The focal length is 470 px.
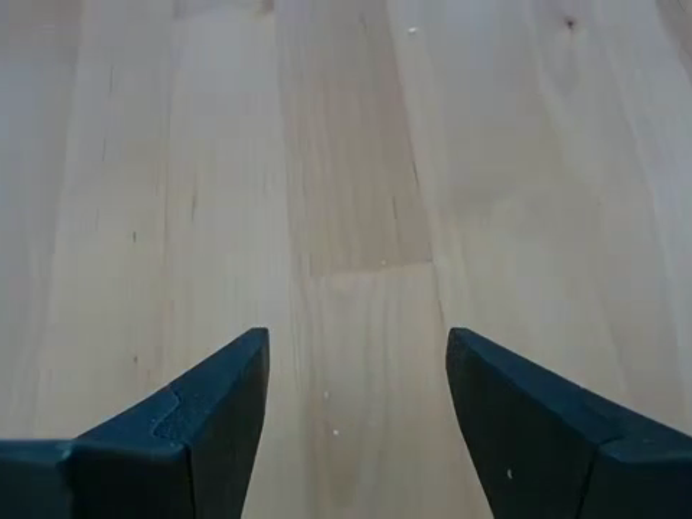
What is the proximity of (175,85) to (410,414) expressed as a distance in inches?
6.29

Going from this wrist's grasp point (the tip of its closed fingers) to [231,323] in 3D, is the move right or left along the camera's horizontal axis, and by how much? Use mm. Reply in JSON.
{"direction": "left", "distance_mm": 41}

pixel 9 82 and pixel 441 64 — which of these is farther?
pixel 9 82

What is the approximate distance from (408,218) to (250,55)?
3.93 inches

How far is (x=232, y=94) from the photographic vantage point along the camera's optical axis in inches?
7.39

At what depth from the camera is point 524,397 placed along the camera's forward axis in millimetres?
74

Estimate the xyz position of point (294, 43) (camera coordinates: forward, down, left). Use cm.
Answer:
(19.3, -8.9, 2.2)

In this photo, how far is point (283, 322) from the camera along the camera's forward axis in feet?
0.50

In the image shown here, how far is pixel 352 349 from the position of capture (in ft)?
0.49

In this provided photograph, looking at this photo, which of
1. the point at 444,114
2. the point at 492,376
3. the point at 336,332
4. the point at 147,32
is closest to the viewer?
the point at 492,376

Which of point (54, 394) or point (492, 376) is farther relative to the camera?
point (54, 394)

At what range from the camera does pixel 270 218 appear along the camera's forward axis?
0.548 ft

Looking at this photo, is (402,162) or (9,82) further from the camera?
(9,82)

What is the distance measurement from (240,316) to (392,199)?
0.07m

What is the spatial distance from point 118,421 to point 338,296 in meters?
0.10

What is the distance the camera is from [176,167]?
7.04 inches

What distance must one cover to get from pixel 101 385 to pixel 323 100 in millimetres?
132

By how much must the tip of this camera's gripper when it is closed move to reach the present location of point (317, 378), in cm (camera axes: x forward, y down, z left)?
(3.6, 1.7, 1.1)

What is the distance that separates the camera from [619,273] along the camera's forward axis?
148 mm

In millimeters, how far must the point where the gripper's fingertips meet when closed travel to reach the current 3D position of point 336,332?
41

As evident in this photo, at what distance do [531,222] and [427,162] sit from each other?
0.04 metres

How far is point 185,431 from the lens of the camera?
2.32 inches

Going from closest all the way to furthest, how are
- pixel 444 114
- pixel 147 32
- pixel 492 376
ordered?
pixel 492 376 → pixel 444 114 → pixel 147 32

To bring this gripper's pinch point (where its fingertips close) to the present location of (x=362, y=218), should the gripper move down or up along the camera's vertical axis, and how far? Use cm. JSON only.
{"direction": "up", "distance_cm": 3.4}

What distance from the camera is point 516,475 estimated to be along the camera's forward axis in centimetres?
7.7

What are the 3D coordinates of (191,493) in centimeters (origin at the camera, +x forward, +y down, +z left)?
(5.8, 3.0, 2.0)

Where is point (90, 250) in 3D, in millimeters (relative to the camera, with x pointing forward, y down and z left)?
(171, -4, 98)
